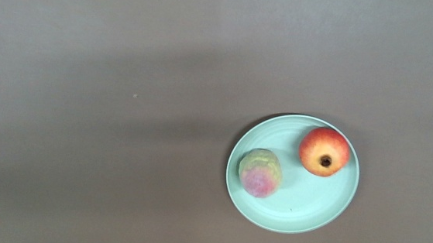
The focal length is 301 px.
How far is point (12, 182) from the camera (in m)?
0.588
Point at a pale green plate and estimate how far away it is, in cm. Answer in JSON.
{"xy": [299, 203], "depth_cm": 55.9}
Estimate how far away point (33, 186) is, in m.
0.589
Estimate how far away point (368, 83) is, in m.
0.481
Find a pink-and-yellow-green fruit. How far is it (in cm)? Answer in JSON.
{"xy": [259, 173], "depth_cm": 47.7}
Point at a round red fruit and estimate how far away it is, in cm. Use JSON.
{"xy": [325, 152], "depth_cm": 44.1}
